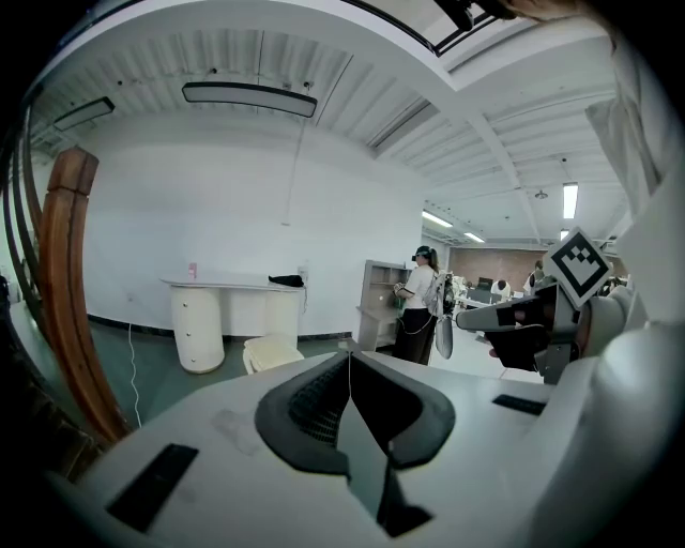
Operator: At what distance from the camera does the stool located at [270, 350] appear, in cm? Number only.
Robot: 85.0
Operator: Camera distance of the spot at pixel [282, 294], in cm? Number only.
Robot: 113.4
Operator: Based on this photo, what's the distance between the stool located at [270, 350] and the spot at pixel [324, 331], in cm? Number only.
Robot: 102.5
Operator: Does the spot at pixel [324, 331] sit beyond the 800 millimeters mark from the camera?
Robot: Yep
